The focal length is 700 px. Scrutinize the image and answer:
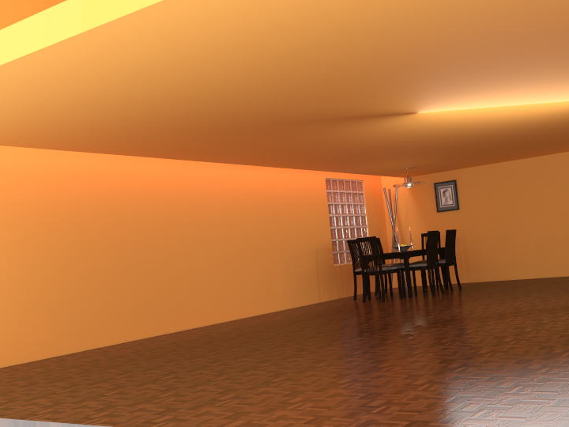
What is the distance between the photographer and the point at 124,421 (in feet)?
10.2

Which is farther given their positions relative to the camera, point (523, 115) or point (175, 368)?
point (523, 115)

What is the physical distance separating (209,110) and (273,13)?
6.18 feet

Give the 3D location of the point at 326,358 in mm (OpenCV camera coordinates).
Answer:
(263, 900, 4326)

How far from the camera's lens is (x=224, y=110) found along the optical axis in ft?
16.2

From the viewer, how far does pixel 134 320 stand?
22.5 feet

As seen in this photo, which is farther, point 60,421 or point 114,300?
point 114,300

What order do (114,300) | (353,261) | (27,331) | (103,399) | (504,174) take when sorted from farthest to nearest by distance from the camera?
(504,174) > (353,261) > (114,300) > (27,331) > (103,399)

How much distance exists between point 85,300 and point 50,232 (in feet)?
2.28

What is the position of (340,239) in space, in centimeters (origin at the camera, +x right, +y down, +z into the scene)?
(80, 37, 1006)

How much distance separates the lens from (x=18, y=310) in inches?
232

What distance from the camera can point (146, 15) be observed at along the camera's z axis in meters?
2.99

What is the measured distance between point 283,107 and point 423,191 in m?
6.22

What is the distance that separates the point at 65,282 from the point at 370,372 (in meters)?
3.54

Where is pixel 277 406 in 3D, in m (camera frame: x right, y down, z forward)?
(-0.03, 0.85, 3.08)

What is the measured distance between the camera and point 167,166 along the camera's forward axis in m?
7.46

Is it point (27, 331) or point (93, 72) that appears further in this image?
point (27, 331)

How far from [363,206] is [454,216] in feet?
4.55

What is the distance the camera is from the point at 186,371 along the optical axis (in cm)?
443

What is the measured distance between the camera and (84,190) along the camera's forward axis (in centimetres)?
657

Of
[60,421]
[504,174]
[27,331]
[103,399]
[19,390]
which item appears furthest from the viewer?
[504,174]

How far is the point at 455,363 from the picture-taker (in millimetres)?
3662

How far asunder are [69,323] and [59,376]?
151 cm
